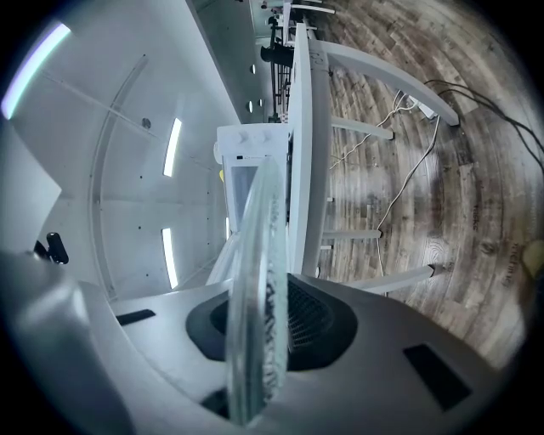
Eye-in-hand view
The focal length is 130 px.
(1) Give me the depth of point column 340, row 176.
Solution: 145.7 centimetres
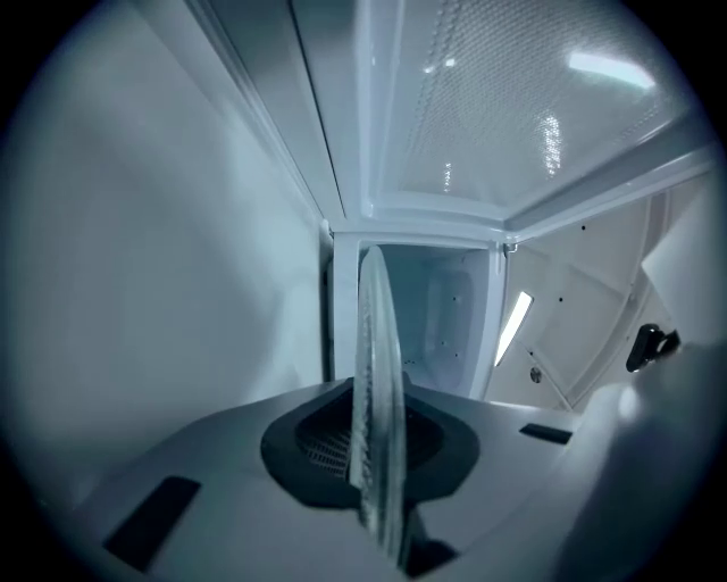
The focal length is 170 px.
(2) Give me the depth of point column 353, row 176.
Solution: 9.7 centimetres
